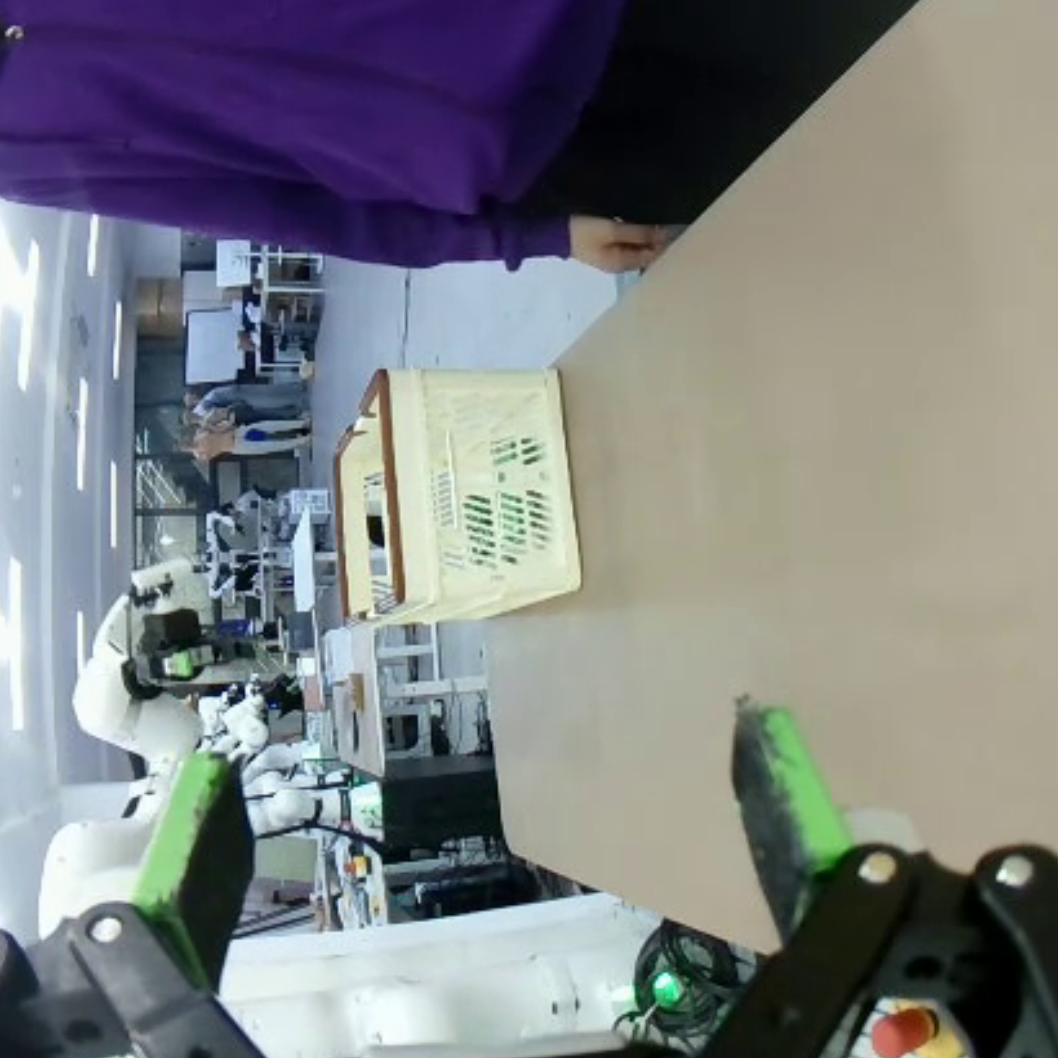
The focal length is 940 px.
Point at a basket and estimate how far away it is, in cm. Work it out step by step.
Position in the image: (458, 458)
Opposite edges: (450, 372), (461, 617)
Apparent size = √((461 - 450)² + (617 - 372)²) = 245 px
Physical size ≈ 23.1 cm
Depth = focal length × physical size / apparent size = 940 × 23.1 / 245 = 88.6 cm
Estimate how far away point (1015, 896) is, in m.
0.09
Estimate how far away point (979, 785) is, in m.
0.42
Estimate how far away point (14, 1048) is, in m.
0.08
